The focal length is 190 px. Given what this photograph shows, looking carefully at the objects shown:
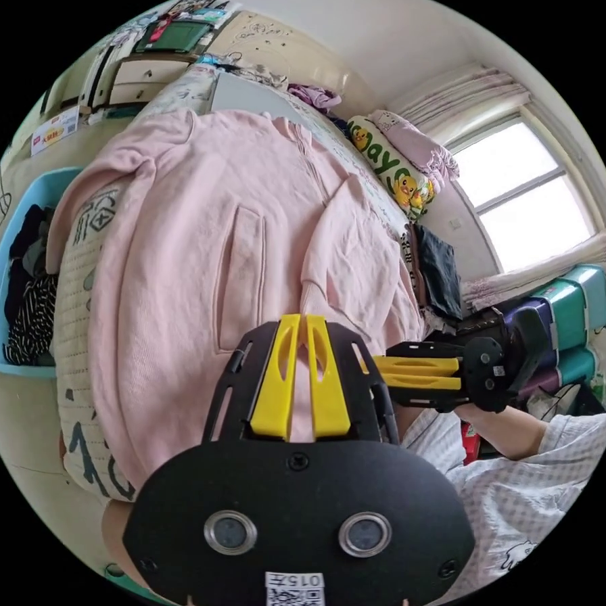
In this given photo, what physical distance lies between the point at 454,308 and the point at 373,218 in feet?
1.80

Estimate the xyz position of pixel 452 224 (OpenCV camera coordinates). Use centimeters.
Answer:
(137.4, -74.0, 135.5)

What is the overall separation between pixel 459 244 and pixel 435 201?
477mm

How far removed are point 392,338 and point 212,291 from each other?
0.31 metres

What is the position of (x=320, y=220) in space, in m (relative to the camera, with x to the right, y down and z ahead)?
(0.030, -0.141, 0.307)

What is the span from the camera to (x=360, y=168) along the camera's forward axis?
2.966 ft

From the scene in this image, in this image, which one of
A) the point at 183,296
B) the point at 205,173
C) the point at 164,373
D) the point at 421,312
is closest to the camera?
the point at 164,373

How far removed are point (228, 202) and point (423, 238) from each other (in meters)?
0.78

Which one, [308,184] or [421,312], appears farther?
[421,312]

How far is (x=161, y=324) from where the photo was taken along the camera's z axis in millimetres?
118

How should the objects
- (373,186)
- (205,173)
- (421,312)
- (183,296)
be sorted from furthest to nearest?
(373,186) → (421,312) → (205,173) → (183,296)

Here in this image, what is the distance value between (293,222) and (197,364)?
23.1cm

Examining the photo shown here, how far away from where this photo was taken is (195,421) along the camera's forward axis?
0.11m

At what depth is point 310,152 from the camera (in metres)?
0.44

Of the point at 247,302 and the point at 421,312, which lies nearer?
the point at 247,302

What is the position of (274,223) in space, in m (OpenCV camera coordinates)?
(-0.037, -0.105, 0.238)

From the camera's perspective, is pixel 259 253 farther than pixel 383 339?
No

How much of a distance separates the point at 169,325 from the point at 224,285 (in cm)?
6.1

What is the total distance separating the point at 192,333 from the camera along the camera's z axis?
134 millimetres

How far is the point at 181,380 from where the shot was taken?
0.376ft

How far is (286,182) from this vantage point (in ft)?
1.02

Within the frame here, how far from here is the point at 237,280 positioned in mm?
170

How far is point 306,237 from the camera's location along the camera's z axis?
0.912 feet
